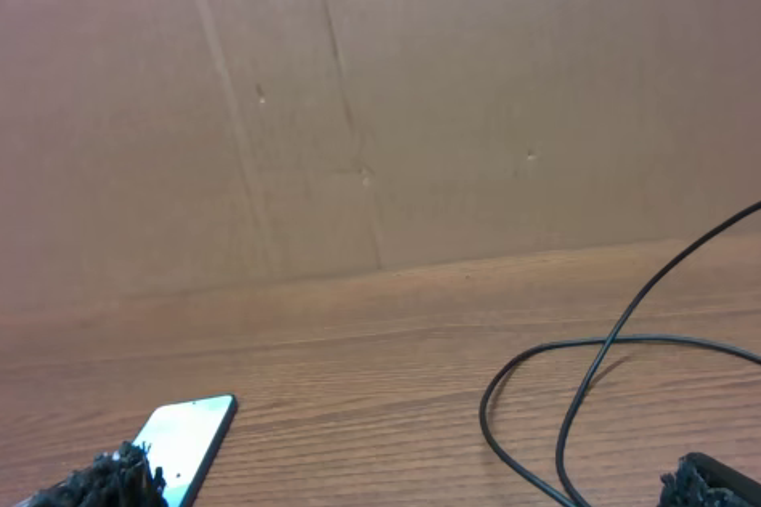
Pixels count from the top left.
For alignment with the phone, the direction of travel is left.
